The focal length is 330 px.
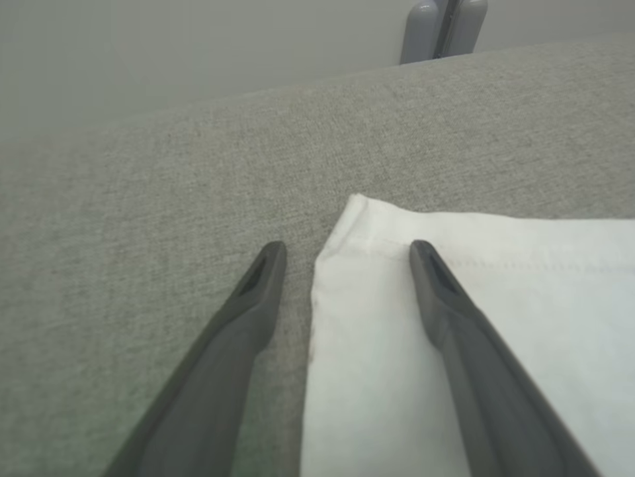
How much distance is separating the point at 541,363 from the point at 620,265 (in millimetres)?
46

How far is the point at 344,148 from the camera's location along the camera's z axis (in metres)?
0.133

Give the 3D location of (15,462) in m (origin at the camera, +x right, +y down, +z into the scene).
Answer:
(-0.083, 0.062, 0.095)

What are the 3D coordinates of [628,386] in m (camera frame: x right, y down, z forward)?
(0.086, 0.042, 0.079)

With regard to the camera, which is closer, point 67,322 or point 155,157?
point 67,322

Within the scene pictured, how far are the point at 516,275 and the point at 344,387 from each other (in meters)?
0.065

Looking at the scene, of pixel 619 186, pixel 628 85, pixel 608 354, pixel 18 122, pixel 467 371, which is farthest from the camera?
pixel 18 122

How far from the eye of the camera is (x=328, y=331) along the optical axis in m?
0.098

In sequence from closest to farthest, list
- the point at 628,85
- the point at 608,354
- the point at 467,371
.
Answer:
the point at 467,371 < the point at 608,354 < the point at 628,85

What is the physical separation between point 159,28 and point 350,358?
41.4 cm

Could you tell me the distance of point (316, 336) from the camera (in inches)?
3.83

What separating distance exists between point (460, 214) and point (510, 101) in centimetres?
7.1

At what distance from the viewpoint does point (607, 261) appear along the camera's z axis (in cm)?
9.5

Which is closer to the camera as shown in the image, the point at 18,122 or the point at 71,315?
the point at 71,315

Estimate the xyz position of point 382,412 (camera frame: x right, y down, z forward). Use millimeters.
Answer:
(17, 46, 85)

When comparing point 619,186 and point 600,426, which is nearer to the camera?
point 600,426

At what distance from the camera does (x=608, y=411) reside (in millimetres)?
77

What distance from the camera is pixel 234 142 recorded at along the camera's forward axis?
5.62 inches

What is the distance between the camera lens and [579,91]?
134 mm

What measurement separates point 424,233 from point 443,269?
0.090 ft

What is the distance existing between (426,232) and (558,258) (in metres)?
0.045

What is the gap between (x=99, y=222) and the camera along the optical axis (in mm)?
131

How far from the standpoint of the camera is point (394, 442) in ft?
0.265
